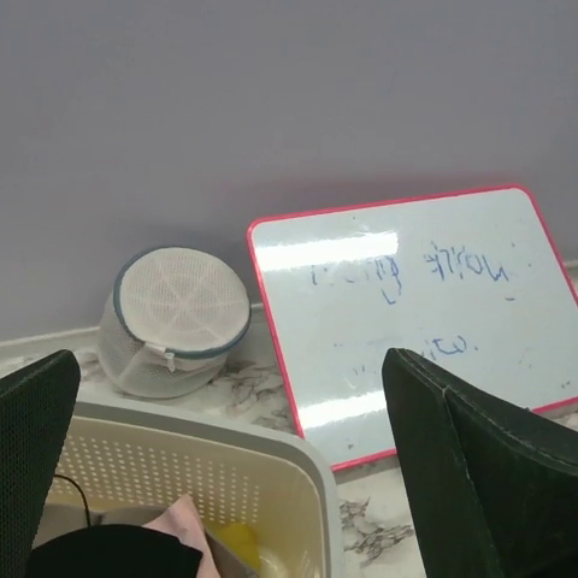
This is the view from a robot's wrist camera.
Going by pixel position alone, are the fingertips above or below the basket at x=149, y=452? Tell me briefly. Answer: The fingertips appear above the basket at x=149, y=452 in the shot.
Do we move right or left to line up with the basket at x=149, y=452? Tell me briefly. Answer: Left, that's it.
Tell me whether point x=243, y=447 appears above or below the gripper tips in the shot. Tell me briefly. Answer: In the shot, point x=243, y=447 is below the gripper tips.
